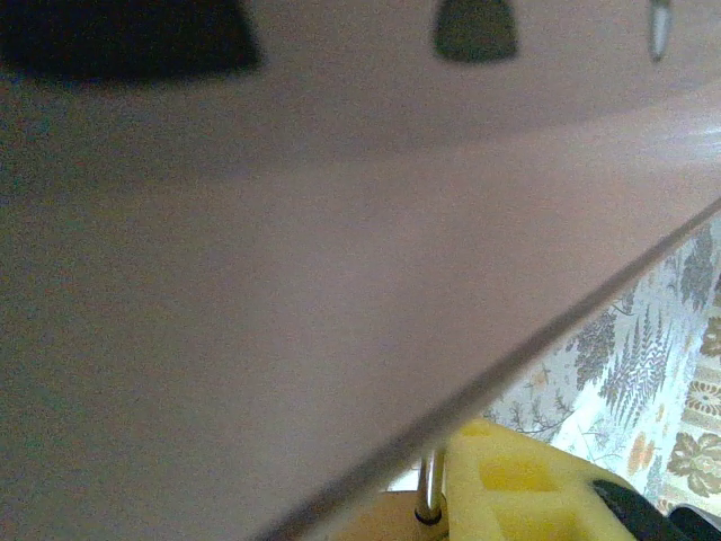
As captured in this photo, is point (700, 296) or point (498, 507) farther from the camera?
point (700, 296)

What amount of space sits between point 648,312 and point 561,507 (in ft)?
1.075

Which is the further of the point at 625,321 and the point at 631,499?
the point at 625,321

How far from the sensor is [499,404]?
20.0 cm

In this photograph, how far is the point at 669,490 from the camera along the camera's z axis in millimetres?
497

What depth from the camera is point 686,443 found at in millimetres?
499

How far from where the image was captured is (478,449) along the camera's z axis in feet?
0.237

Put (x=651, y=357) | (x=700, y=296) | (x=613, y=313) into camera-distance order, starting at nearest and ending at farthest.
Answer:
(x=613, y=313)
(x=651, y=357)
(x=700, y=296)

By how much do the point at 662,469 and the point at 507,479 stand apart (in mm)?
501

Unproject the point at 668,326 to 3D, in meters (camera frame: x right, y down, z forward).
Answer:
(0.259, 0.047, 0.369)

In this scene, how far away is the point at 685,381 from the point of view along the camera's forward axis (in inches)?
17.70

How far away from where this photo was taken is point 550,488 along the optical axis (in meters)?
0.065

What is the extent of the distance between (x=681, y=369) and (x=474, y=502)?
477mm

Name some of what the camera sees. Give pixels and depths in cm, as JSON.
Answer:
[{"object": "thin metal rod", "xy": [426, 496], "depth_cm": 7.2}]

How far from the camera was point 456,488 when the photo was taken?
2.43 inches

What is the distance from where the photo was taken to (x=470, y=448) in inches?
2.85

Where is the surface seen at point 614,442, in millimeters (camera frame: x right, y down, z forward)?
(187, 128, 325)
